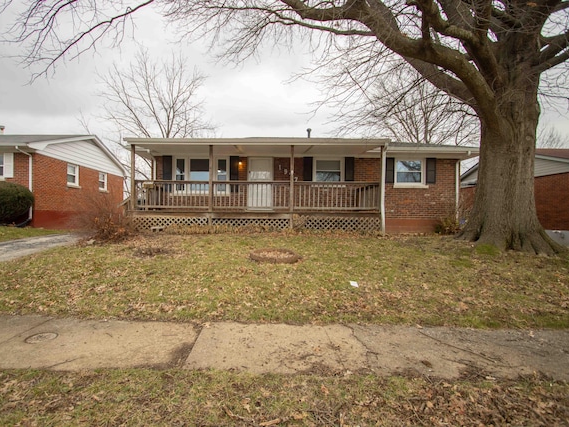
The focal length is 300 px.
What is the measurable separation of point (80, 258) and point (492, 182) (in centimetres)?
921

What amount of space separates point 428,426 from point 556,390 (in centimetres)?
125

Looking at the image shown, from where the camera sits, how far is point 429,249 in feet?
23.5

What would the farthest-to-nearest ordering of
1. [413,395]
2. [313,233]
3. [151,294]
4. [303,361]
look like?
[313,233] → [151,294] → [303,361] → [413,395]

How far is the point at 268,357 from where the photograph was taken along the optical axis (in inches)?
109

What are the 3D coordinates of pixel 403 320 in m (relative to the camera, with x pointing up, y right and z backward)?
(-1.33, 1.46, -3.79)

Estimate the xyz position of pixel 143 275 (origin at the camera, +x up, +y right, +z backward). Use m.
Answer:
(-1.07, -2.44, -5.06)

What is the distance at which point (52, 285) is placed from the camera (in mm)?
4555

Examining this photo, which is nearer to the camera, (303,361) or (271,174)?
(303,361)

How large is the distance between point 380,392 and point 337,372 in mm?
376

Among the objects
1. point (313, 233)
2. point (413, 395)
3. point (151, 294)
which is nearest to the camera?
point (413, 395)

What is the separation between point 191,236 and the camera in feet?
29.4

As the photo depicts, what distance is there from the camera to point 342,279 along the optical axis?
515 centimetres

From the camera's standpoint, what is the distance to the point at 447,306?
4234 mm

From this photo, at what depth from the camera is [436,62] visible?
6223 millimetres

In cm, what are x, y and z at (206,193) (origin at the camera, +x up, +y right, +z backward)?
(79, -314, -1186)

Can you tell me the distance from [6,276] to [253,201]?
819 centimetres

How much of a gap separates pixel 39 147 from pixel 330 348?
1555 centimetres

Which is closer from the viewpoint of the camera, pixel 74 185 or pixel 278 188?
pixel 278 188

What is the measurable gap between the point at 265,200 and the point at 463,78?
24.9 feet

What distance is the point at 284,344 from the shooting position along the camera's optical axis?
304cm

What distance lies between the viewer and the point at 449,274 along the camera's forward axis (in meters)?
5.48

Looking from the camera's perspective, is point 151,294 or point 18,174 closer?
point 151,294
